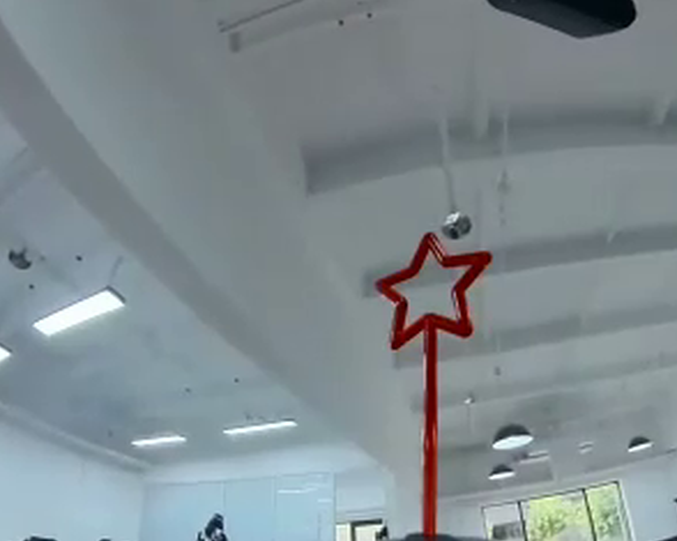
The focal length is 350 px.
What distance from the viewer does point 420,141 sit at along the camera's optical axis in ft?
8.485

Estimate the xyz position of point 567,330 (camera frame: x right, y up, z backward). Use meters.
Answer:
(3.064, -0.691, -3.990)

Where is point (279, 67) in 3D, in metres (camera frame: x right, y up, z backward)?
(-0.405, 1.302, -2.240)

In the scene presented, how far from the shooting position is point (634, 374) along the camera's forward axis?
4158 mm

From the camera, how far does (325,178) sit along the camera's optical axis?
2.743 meters

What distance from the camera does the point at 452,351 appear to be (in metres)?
4.451

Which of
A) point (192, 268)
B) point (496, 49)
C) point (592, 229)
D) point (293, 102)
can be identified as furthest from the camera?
point (592, 229)

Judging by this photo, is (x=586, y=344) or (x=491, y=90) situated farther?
(x=586, y=344)

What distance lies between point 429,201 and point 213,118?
185.6 centimetres

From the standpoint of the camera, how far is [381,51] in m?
2.143

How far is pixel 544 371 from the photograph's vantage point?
4.699m

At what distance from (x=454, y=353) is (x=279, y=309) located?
314.6 centimetres

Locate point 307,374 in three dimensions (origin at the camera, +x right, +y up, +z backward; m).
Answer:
(-0.224, -0.686, -2.296)

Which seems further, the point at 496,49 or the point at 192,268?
the point at 496,49

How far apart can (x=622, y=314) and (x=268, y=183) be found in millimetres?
4691

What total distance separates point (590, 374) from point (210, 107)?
5848 millimetres

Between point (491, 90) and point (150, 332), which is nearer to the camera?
point (491, 90)

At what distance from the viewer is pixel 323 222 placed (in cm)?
318.2

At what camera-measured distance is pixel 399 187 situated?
2907 millimetres

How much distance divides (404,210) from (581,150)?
1.544 metres

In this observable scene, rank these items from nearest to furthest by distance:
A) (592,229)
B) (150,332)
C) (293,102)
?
1. (293,102)
2. (592,229)
3. (150,332)

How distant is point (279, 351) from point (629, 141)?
9.832ft

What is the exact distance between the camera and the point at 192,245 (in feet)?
4.871
